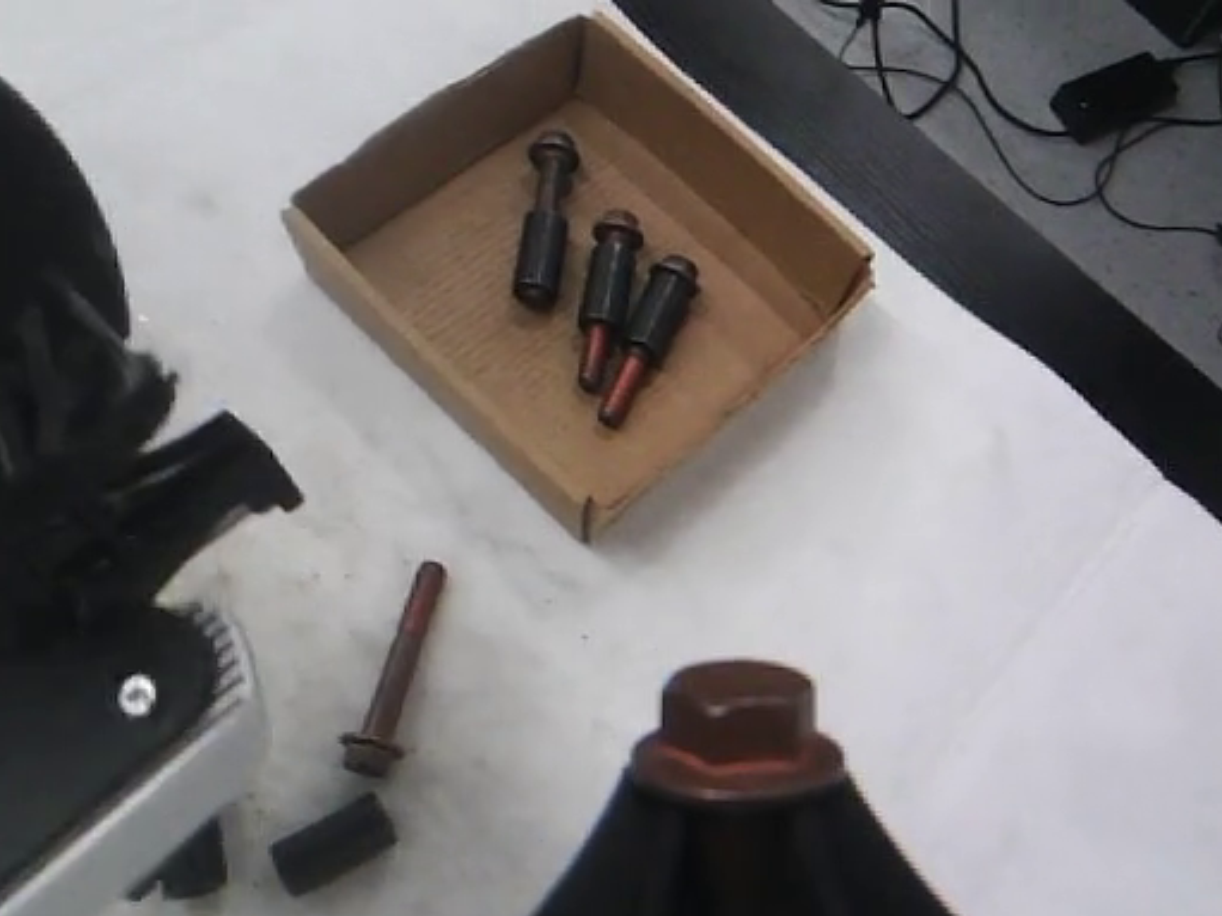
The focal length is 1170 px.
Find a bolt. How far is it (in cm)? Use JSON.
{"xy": [735, 713], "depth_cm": 10.1}
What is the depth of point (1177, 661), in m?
0.45
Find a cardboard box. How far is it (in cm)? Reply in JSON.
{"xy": [436, 252], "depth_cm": 45.5}
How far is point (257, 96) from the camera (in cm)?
46.7
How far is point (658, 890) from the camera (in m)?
0.09
